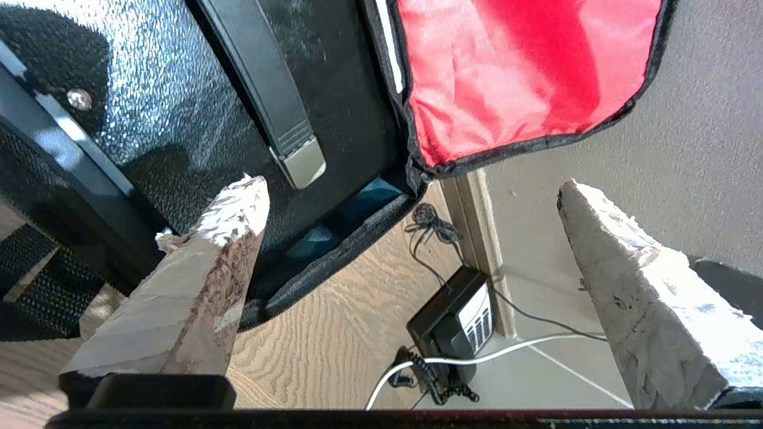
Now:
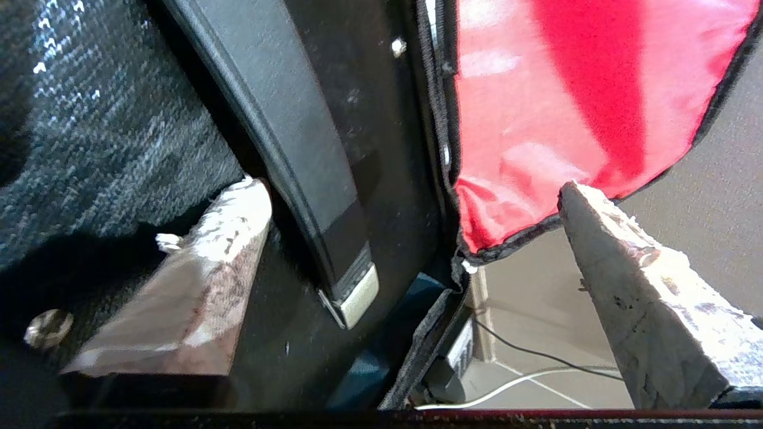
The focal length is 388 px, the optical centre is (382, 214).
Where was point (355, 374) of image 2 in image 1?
[310, 240]
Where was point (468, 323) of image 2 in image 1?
[483, 288]
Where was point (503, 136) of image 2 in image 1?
[454, 62]
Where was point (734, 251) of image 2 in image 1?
[710, 200]
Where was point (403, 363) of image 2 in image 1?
[351, 235]
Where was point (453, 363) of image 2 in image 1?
[466, 327]
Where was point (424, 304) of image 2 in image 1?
[380, 202]
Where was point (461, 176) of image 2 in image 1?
[415, 96]
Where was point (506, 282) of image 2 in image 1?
[516, 245]
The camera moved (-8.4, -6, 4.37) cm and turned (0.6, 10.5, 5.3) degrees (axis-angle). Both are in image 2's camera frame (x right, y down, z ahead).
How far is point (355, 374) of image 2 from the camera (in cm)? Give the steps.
Same point in image 1: (310, 240)
Lens distortion: small
Corrected for the turn = (310, 240) rotated by (-0.6, -10.5, -5.3) degrees = (236, 256)
Parallax in x = 236 - 355 = -119 px
Pixels from centre = 236 - 382 = -146 px
Depth = (focal length * move right - pixels from centre * move ahead) / parallax = (388 * (-8.4) - (-146) * 4.37) / (-119) = (-3259.2 - (-638.02)) / (-119) = -2621.18 / (-119) = 22.0 cm
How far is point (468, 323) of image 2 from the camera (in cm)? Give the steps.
Same point in image 1: (483, 288)
Lens distortion: small
Corrected for the turn = (483, 288) rotated by (-0.6, -10.5, -5.3) degrees = (416, 284)
Parallax in x = 416 - 468 = -52 px
Pixels from centre = 416 - 382 = 34 px
Depth = (focal length * move right - pixels from centre * move ahead) / parallax = (388 * (-8.4) - 34 * 4.37) / (-52) = (-3259.2 - 148.58) / (-52) = -3407.78 / (-52) = 65.5 cm
